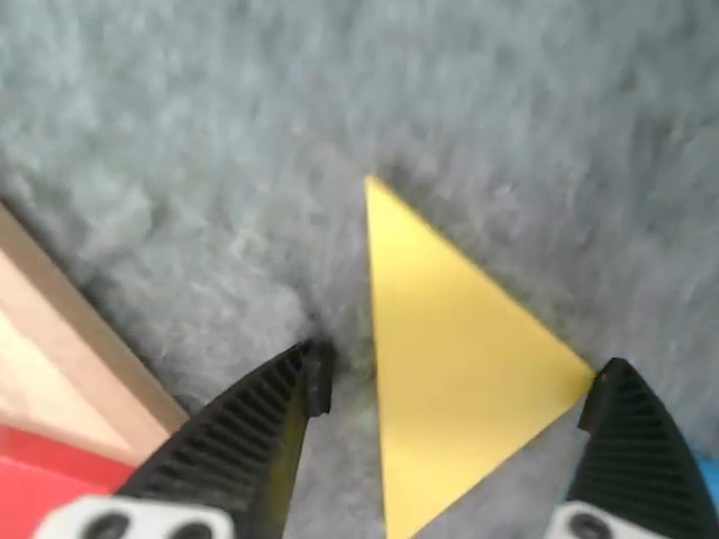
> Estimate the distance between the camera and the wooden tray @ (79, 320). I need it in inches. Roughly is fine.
around 4in
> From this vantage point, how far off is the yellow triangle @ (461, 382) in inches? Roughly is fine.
around 4in
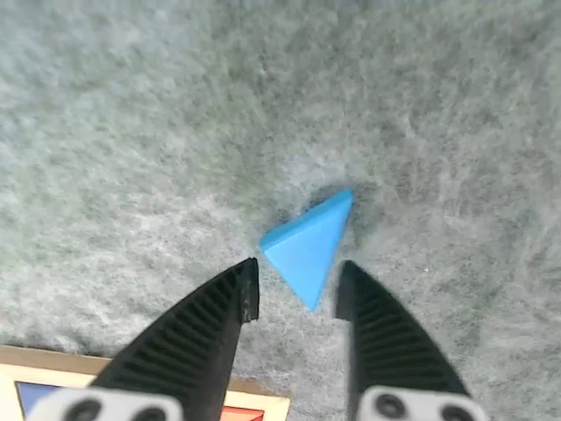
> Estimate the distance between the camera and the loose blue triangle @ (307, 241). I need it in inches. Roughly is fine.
around 5in
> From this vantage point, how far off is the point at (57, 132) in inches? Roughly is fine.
around 5in
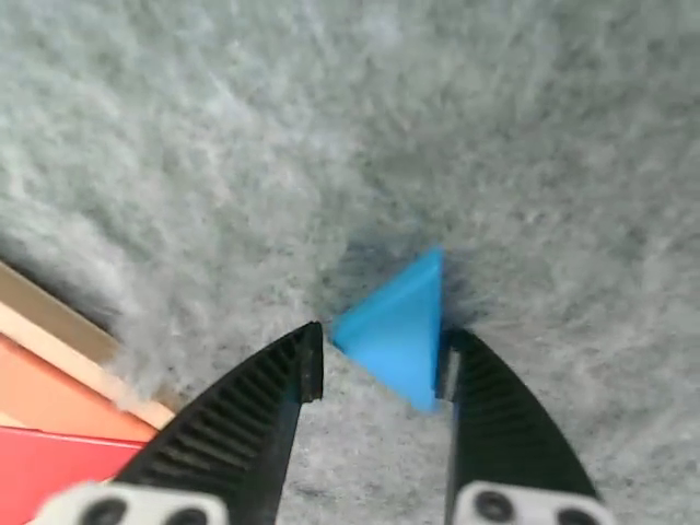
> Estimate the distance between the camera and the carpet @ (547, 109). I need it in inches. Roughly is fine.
around 3in
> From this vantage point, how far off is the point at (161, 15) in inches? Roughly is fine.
around 3in
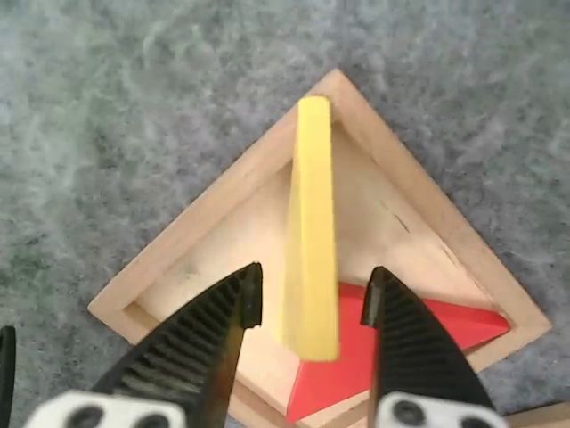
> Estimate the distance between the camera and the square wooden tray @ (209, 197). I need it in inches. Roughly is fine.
around 5in
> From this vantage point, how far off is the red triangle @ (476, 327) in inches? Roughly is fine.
around 6in
